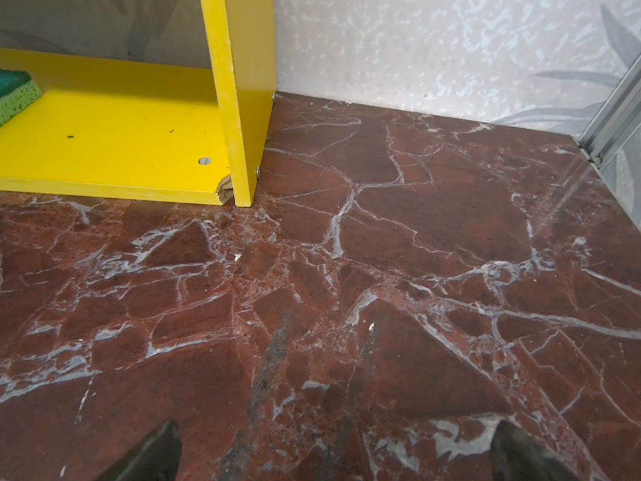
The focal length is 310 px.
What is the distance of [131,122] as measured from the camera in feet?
0.961

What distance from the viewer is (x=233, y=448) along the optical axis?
0.483ft

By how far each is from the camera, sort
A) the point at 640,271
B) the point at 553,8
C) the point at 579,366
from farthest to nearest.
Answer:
the point at 553,8 → the point at 640,271 → the point at 579,366

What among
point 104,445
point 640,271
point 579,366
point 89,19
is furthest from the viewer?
point 89,19

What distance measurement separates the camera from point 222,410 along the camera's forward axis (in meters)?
0.158

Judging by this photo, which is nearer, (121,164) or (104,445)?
(104,445)

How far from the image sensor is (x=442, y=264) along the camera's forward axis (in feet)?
0.754

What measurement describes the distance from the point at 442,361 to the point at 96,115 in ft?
1.134

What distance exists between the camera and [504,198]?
28.6 centimetres

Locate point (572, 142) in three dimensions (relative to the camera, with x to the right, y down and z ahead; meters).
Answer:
(0.300, -0.109, 0.364)

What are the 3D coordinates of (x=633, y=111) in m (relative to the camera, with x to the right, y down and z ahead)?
(0.367, -0.140, 0.357)

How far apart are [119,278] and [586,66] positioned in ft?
1.684

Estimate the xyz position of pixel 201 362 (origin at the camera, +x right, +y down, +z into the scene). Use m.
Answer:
(-0.066, 0.064, 0.172)

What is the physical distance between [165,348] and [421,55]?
39.1cm

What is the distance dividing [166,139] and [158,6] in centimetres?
19.9

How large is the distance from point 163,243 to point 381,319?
0.519ft

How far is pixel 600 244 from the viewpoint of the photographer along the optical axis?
257 mm

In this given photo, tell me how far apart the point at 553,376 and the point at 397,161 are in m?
0.208

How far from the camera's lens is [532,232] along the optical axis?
0.853 ft

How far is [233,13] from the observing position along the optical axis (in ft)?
0.573

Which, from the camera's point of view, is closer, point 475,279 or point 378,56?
point 475,279

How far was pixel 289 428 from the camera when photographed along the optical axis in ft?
0.506
